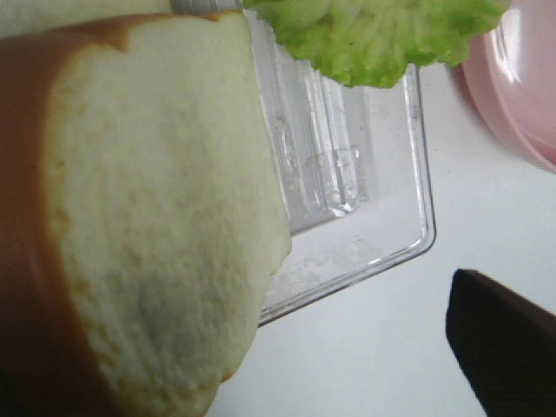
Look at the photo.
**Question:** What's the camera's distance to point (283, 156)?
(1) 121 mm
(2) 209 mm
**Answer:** (2)

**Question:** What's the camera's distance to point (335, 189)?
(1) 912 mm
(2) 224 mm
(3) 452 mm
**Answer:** (2)

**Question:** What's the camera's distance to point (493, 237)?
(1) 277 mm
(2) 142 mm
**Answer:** (1)

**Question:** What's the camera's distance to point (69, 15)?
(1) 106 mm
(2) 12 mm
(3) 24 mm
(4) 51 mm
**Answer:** (1)

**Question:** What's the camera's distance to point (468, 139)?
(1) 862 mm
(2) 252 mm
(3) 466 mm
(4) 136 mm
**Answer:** (2)

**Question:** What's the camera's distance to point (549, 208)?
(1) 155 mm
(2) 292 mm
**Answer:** (2)

